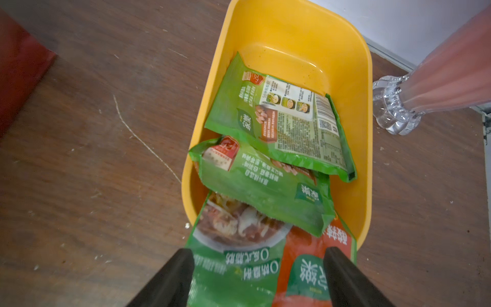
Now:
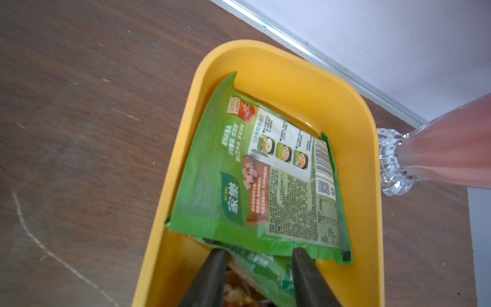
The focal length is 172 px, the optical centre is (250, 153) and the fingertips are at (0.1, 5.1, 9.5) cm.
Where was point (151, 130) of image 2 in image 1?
[194, 65]
